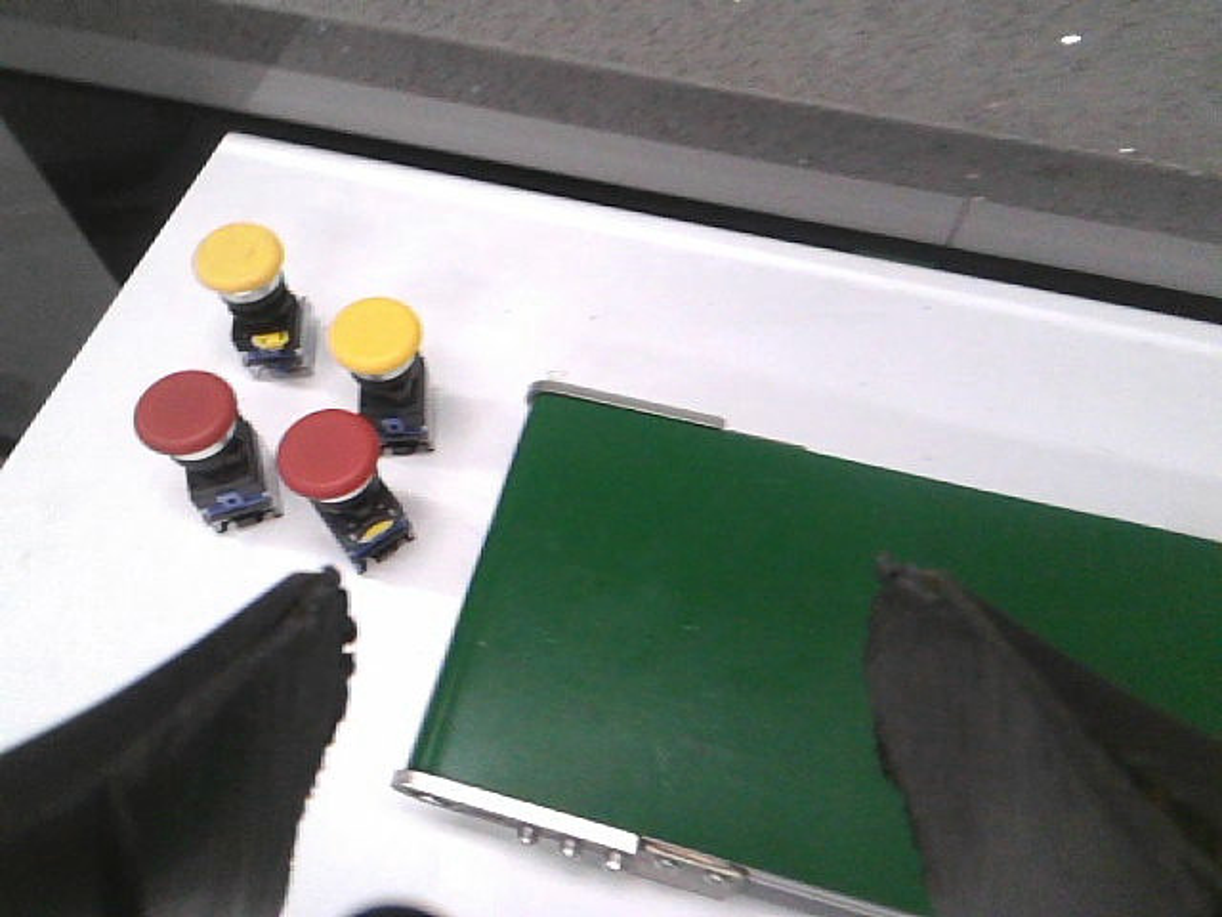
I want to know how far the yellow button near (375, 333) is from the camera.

approx. 0.382 meters

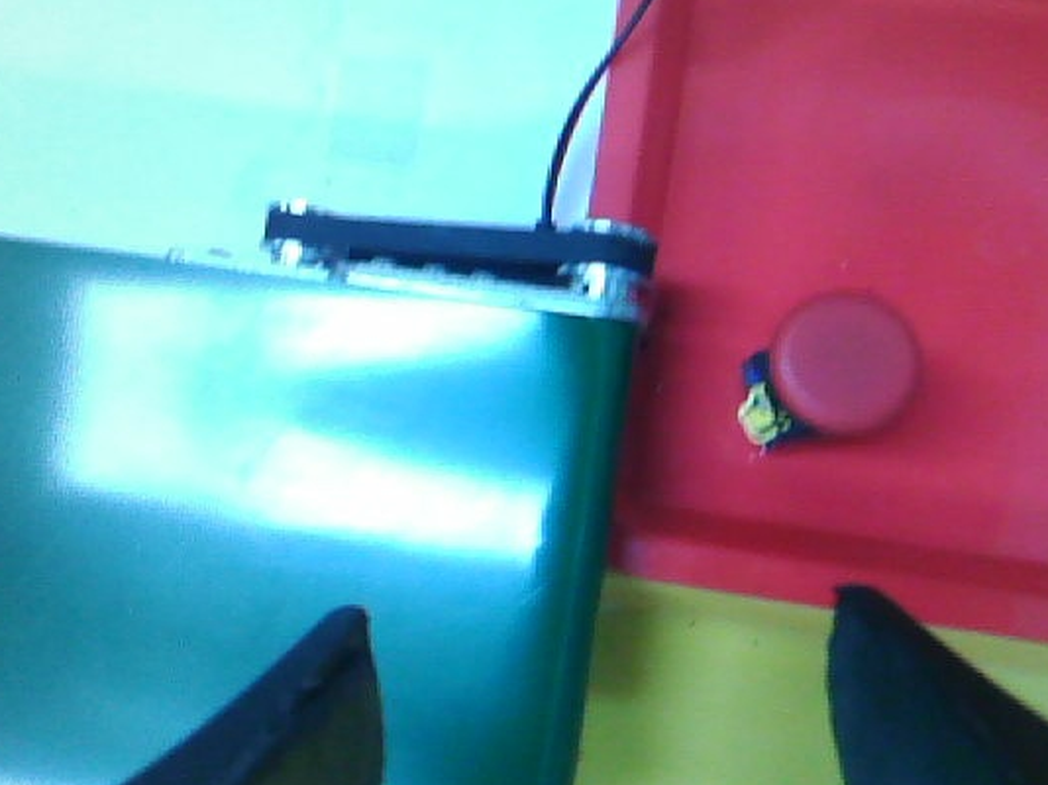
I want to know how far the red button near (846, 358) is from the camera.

approx. 0.246 meters

